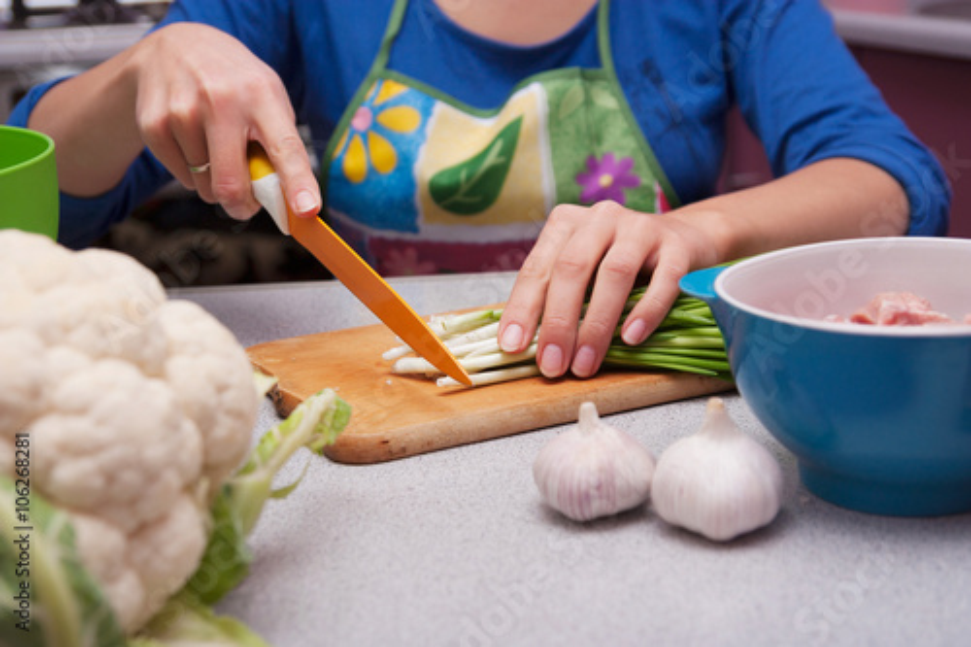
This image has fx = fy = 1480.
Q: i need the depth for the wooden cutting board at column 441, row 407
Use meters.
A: Depth: 0.765 meters.
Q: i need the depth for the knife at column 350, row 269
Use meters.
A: Depth: 0.789 meters.
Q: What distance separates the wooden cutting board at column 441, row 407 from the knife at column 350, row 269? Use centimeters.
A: About 9.1 centimeters.
